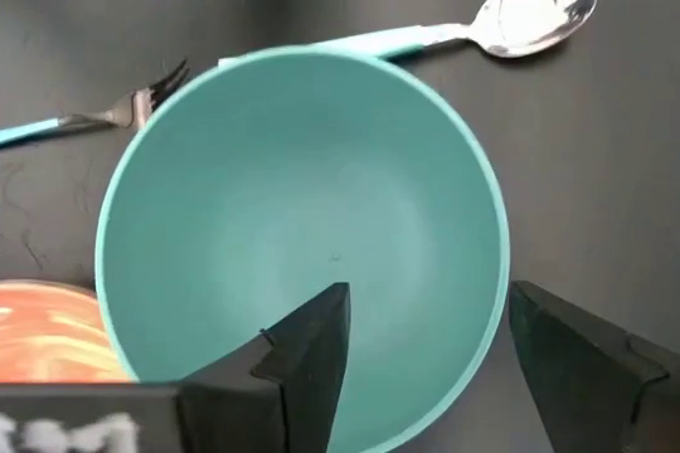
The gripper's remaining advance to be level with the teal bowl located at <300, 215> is 10.2 centimetres.
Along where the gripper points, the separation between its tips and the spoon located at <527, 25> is 13.4 centimetres.
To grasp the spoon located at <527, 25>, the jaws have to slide right.
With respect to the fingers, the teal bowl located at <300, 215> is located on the left.
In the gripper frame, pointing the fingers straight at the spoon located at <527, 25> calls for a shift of 5.9 centimetres right and 8.0 centimetres up.
